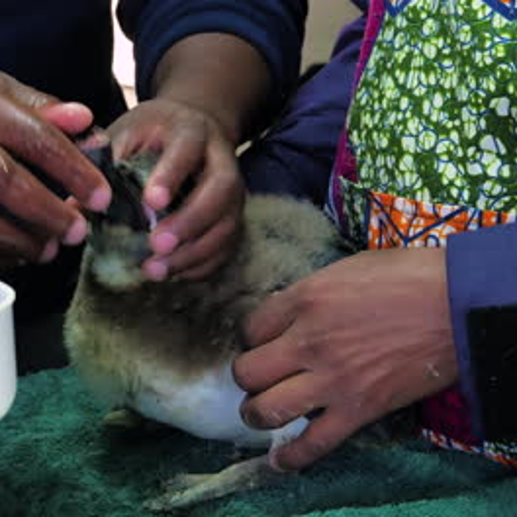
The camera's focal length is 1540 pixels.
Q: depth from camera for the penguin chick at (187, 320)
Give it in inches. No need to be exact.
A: 39 in
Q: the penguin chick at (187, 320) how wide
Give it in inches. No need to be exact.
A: 7 in
